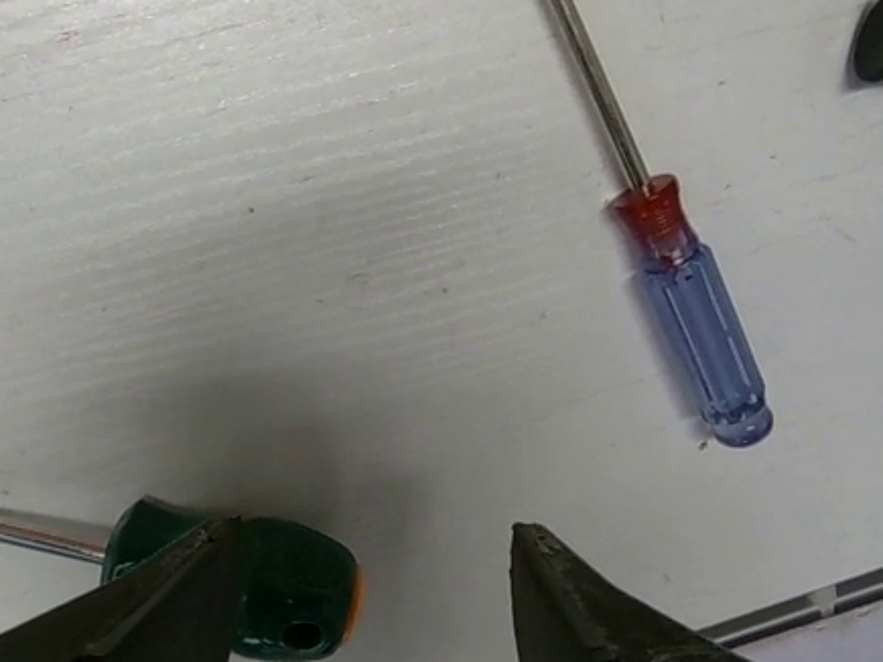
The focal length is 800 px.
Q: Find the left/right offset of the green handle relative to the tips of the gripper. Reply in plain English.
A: From here, 0.7 inches left.
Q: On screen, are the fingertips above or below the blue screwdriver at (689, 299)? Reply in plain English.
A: In the 2D image, the fingertips are below the blue screwdriver at (689, 299).
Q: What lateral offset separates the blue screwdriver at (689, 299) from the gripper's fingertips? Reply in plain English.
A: Something like 2.9 inches right.
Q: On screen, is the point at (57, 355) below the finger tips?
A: No.
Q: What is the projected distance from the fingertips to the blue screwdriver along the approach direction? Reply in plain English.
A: Estimated 2.6 inches.
